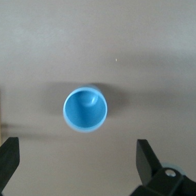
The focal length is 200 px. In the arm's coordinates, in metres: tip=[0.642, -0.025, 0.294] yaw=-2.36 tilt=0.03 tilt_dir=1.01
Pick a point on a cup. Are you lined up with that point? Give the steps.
Cup: pixel (85, 109)
Where the gripper would land: (89, 90)
Offset right in the picture ≈ -0.010 m
Offset up in the picture ≈ -0.040 m
Picture right, in the arm's axes = (cos(yaw), sin(yaw)) = (cos(-2.36), sin(-2.36)) = (-0.710, -0.704)
Picture up, in the arm's axes = (-sin(yaw), cos(yaw)) = (0.704, -0.710)
Move = offset right × picture right + offset up × picture up = -0.010 × (-0.710, -0.704) + (-0.040) × (0.704, -0.710) = (-0.021, 0.035) m
Goal = tip + move = (0.642, -0.025) + (-0.021, 0.035) = (0.621, 0.010) m
Length of the move = √((-0.021)² + 0.035²) = 0.041 m
Lined up (within 0.02 m)? 0.041 ≥ 0.02, so no
